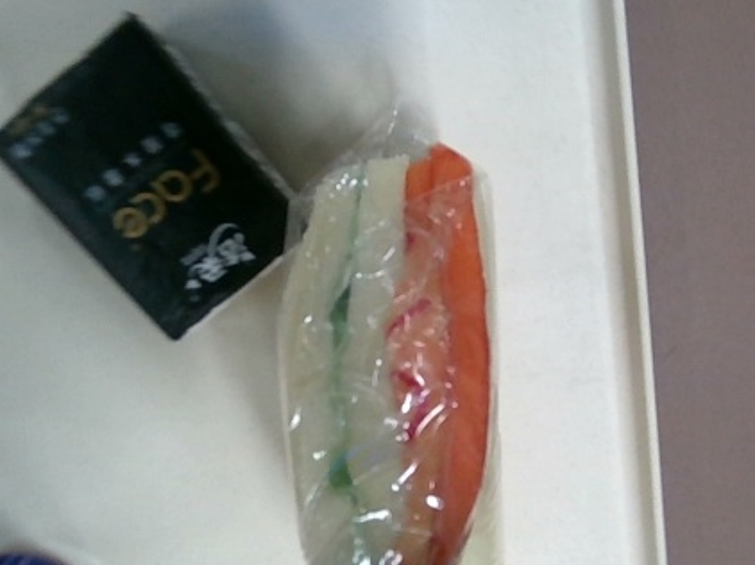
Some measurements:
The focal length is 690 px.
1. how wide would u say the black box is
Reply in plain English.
71 millimeters, roughly.
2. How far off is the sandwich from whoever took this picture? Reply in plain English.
The camera is 137 millimeters from the sandwich.
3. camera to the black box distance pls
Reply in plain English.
Looks like 185 millimeters.
